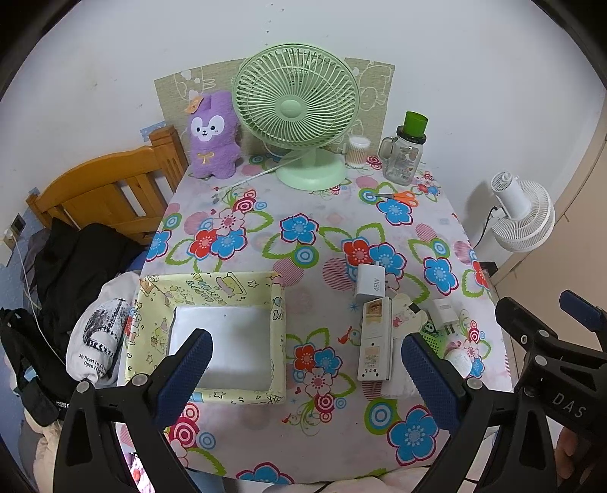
The depth of the surface at x=421, y=135 is 41.8 cm.
Comparing how far the surface at x=418, y=224 and the surface at x=316, y=139 are from the camera, the farther is the surface at x=418, y=224.
As the crow flies, the surface at x=421, y=135 to the surface at x=418, y=224 is 20.6 cm.
The camera's distance to the surface at x=315, y=217 comes out to 46.3 cm.
The surface at x=382, y=136 sits deeper in the scene than the surface at x=484, y=310, by 21.1 cm.
The camera sees the surface at x=217, y=144 at a depth of 46.6 cm.
Straight-line distance, the surface at x=315, y=217 to the surface at x=316, y=139: 15.6 cm.
